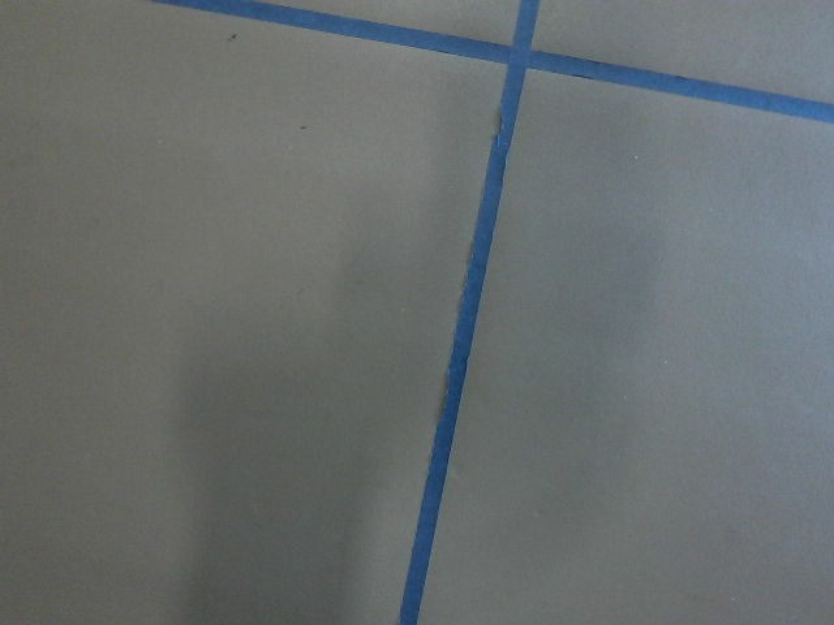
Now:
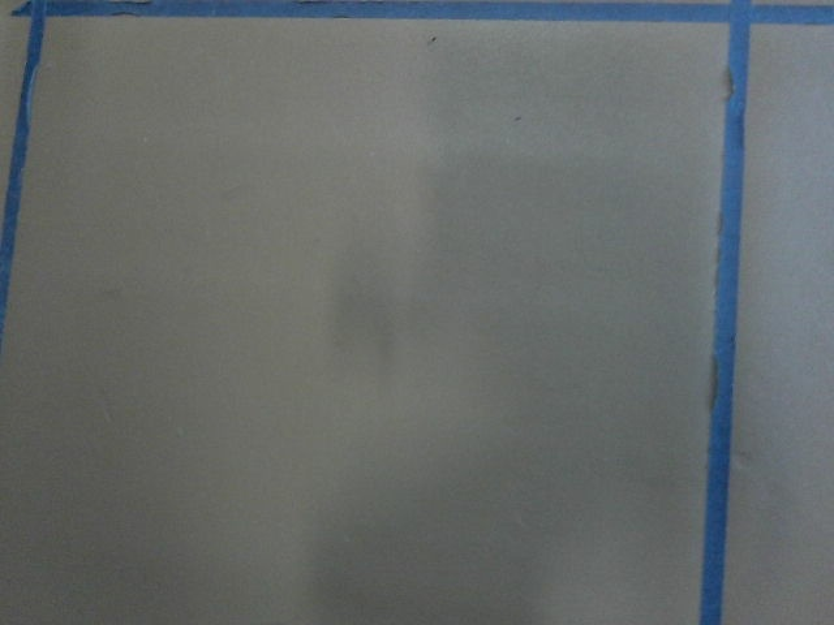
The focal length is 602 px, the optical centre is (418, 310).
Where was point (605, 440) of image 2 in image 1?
[341, 438]
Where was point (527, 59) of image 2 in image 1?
[320, 69]
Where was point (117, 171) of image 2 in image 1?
out of view
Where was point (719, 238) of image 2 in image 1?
[468, 267]
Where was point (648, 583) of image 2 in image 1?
[360, 571]
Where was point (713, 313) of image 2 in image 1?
[452, 334]
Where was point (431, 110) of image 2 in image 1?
[225, 105]
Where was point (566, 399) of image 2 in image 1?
[312, 396]
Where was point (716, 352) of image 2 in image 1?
[449, 370]
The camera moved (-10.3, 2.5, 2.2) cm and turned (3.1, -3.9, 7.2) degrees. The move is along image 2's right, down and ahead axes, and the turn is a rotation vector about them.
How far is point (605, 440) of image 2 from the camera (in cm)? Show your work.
Match in image 1: (341, 438)
Lens distortion: small
With the camera's turn undone = (341, 438) rotated by (-3.1, 3.9, -7.2) degrees = (400, 478)
Disparity in x = 400 - 605 = -205 px
Pixels from centre = 400 - 418 = -18 px
Depth = (focal length * move right - pixels from centre * move ahead) / disparity = (602 * (-10.3) - (-18) * 2.2) / (-205) = (-6200.6 - (-39.6)) / (-205) = -6161 / (-205) = 30.1 cm
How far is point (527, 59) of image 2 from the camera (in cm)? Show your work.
Match in image 1: (320, 69)
Lens distortion: small
With the camera's turn undone = (320, 69) rotated by (-3.1, 3.9, -7.2) degrees = (337, 119)
Disparity in x = 337 - 527 = -190 px
Pixels from centre = 337 - 418 = -81 px
Depth = (focal length * move right - pixels from centre * move ahead) / disparity = (602 * (-10.3) - (-81) * 2.2) / (-190) = (-6200.6 - (-178.2)) / (-190) = -6022.4 / (-190) = 31.7 cm
